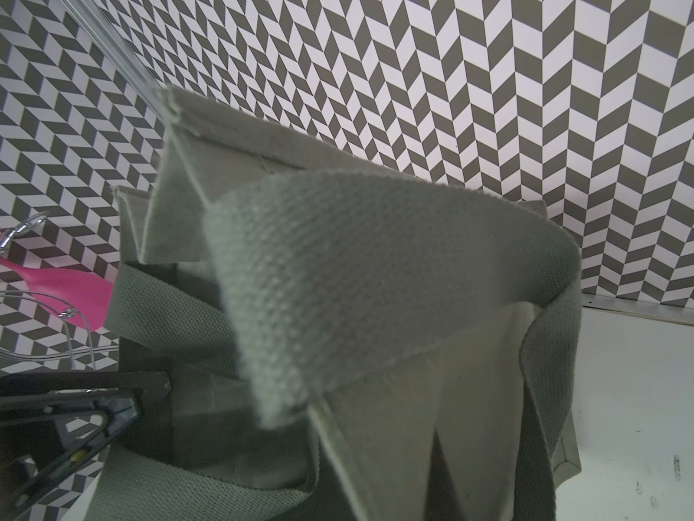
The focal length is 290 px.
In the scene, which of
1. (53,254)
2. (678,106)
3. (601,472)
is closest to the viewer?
(678,106)

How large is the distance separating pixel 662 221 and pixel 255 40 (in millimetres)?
525

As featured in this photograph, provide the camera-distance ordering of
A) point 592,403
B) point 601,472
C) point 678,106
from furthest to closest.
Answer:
point 592,403
point 601,472
point 678,106

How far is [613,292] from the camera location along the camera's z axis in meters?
0.347

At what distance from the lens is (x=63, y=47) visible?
53.9cm

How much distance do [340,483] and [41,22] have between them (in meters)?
0.756

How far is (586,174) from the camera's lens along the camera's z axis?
278 millimetres

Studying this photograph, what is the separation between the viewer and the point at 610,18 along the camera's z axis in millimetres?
203

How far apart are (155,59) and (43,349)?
504 millimetres

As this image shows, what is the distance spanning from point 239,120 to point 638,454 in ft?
1.421

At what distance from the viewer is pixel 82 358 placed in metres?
0.584

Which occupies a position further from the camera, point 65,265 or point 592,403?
point 65,265

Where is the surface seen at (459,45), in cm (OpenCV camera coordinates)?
(11.1, -19.5, 27.6)

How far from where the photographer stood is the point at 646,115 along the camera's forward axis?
223 millimetres

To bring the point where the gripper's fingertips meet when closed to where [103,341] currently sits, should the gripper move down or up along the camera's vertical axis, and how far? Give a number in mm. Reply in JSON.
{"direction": "down", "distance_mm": 89}

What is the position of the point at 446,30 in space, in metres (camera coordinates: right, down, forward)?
(0.098, -0.207, 0.275)

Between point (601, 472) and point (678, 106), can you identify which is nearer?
point (678, 106)

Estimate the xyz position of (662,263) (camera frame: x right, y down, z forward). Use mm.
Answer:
(357, 3, 289)

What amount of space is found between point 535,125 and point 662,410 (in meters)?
0.318

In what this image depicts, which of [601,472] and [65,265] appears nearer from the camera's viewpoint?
[601,472]

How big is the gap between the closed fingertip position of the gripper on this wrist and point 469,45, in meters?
0.321

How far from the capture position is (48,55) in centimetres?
52.8

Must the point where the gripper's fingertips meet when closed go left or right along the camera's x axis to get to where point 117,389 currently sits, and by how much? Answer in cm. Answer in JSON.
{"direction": "left", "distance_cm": 14.5}

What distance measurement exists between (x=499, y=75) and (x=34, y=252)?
0.729 meters

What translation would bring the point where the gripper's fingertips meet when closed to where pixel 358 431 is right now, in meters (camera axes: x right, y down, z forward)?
(-0.010, -0.025, -0.045)

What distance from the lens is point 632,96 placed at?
0.222m

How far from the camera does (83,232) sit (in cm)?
58.6
